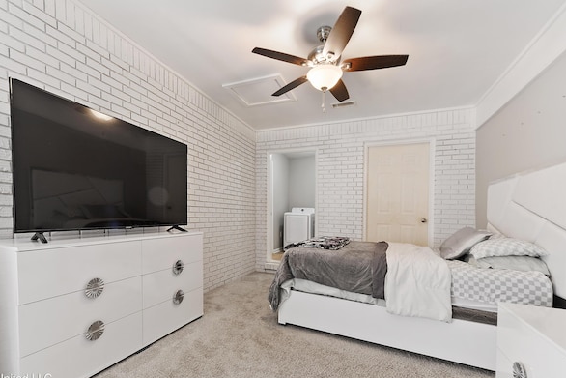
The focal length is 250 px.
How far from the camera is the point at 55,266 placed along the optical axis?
135cm

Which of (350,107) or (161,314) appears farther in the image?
(350,107)

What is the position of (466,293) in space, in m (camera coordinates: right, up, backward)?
(1.29, -0.74, -1.81)

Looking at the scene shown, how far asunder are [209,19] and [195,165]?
1609 millimetres

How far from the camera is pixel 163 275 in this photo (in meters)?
2.06

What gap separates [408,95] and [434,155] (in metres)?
1.05

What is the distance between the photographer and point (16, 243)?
1.36 meters

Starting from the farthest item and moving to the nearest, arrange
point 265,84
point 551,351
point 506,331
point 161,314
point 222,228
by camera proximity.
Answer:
point 222,228 → point 265,84 → point 161,314 → point 506,331 → point 551,351

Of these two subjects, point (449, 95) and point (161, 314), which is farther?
point (449, 95)

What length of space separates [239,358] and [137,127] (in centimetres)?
196

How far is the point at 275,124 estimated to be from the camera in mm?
4339

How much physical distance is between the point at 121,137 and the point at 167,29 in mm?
974

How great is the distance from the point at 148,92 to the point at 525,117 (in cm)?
354

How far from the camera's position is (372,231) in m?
4.05

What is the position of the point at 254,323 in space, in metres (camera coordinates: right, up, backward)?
(-0.27, -1.27, -2.37)

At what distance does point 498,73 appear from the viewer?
2717 mm

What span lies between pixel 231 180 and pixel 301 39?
2260mm

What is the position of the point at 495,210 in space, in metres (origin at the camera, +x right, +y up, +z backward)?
(2.26, -0.23, -2.74)

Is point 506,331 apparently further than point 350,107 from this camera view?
No

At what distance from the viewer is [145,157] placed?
6.93 ft

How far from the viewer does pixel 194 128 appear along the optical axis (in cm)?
307

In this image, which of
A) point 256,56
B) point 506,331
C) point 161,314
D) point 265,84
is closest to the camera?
point 506,331

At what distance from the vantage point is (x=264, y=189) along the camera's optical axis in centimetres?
457
